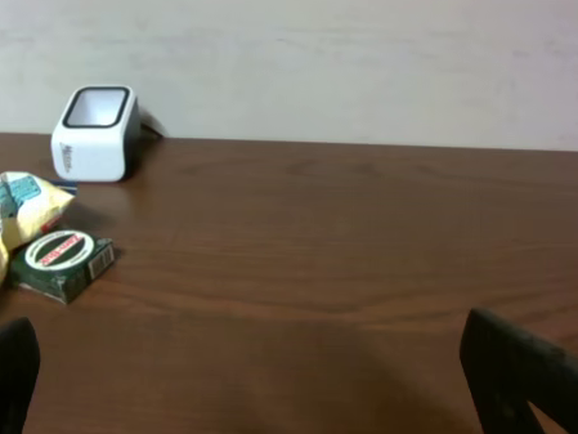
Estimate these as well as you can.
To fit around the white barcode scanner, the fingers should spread 0.103 metres.
